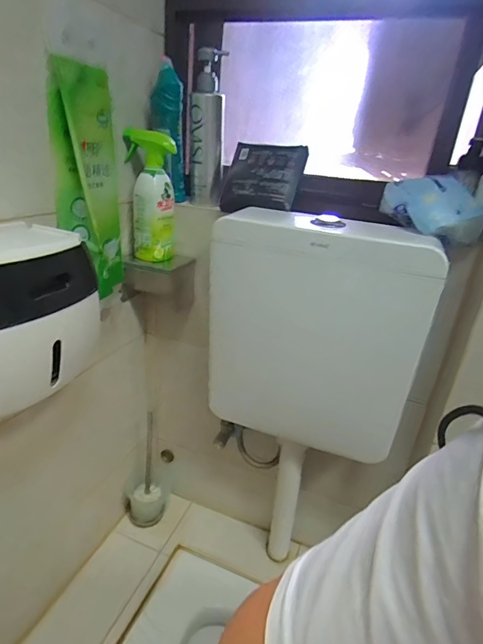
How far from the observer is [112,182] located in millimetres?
719

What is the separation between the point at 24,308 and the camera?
44.3 cm

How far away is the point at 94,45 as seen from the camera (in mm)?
603

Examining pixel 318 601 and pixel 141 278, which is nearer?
pixel 318 601

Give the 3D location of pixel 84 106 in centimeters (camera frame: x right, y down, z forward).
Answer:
(-23.7, -32.5, 60.5)

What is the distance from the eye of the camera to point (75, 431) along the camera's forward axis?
31.44 inches

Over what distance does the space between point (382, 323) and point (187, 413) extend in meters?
0.566

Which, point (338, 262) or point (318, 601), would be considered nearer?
point (318, 601)

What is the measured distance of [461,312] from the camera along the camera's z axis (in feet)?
2.212

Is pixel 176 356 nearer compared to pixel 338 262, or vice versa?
pixel 338 262

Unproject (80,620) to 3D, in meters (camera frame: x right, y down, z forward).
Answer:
(-0.323, 0.599, 0.804)

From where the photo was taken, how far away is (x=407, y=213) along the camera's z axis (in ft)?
2.036

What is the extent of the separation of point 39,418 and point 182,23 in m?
0.799

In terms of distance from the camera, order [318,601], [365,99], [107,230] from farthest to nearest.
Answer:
[365,99] > [107,230] > [318,601]

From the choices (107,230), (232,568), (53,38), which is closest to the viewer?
(53,38)

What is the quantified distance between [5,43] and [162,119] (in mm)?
271

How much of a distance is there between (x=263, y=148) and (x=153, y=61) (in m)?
0.258

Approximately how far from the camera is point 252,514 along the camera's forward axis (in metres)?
1.025

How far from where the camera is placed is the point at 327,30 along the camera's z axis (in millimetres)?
717

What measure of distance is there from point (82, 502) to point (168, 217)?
0.635 m

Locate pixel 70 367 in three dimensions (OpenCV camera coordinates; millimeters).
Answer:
(-231, 62, 544)

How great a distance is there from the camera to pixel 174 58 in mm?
796

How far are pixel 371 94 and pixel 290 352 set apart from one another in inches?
28.89
